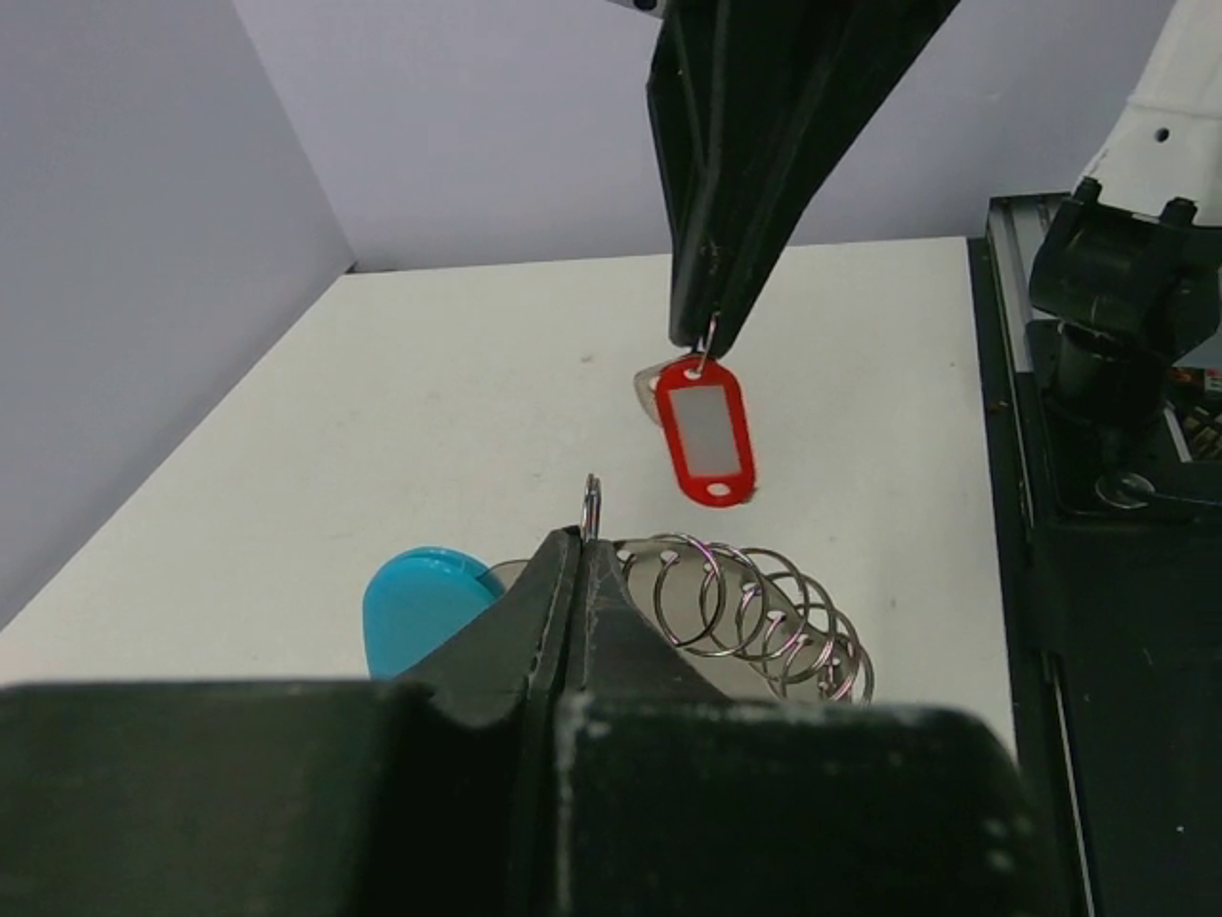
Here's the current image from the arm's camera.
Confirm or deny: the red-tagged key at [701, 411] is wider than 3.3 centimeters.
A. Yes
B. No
B.
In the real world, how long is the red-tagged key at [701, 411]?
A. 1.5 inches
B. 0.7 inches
A.
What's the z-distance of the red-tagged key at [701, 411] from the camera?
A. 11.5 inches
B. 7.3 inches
B.
